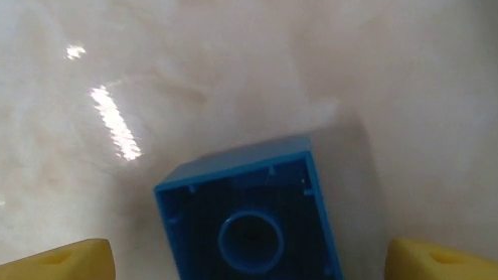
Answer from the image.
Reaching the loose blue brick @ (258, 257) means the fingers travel 0.1 centimeters to the right, 0.9 centimeters up and 0.8 centimeters back.
